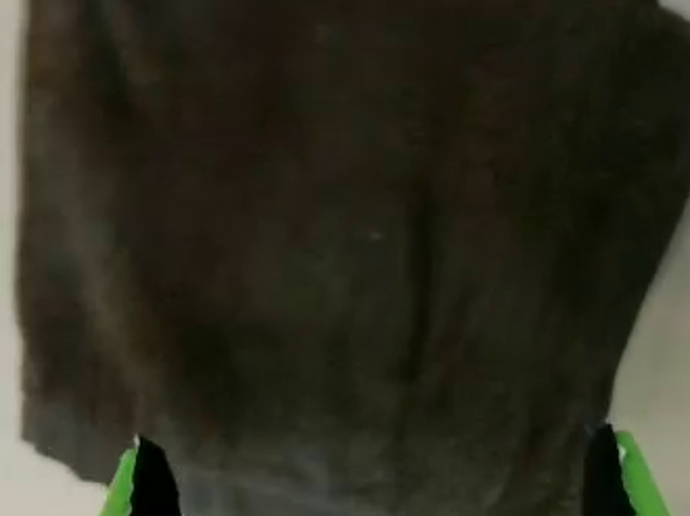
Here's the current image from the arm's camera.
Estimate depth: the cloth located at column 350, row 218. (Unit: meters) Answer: Roughly 0.175 meters
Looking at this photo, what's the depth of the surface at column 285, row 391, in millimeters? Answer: Roughly 193 millimeters
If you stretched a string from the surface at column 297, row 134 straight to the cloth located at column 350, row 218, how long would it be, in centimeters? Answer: Roughly 2.2 centimeters
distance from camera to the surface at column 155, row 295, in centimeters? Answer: Roughly 19.3 centimeters
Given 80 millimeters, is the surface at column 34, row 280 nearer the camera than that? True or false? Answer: False
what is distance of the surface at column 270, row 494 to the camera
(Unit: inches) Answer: Roughly 8.0 inches
